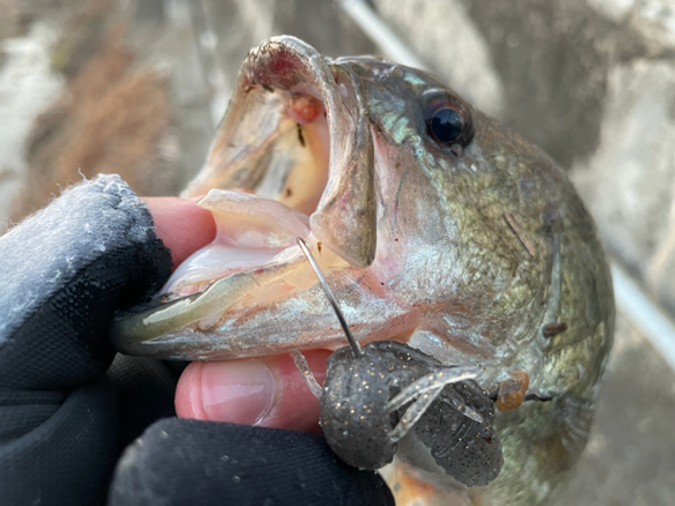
Estimate the distance between the camera and the black skirted jig.
1) 0.146 metres
2) 0.102 metres
3) 0.071 metres
Answer: 2)
Which one is more distant from the lens: the surface at <74, 421> or the surface at <142, 374>?
1) the surface at <74, 421>
2) the surface at <142, 374>
Answer: 2)
Give the depth of the surface at <231, 393> relative to the camera.
1) 0.115 metres
2) 0.056 metres
Answer: 1)
The surface at <501, 258> is how far from the camera?
1) 0.410 metres
2) 0.118 metres
3) 0.220 metres
Answer: 2)
How far is the surface at <142, 374> from the black skirted jig at pixel <402, 405>?
1) 0.066 metres
2) 0.014 metres
3) 0.023 metres
4) 0.039 metres
Answer: 1)
Roughly how far is the surface at <231, 393> from the surface at <74, 421> in the actual scene? Give it in metres.
Answer: 0.028 metres.
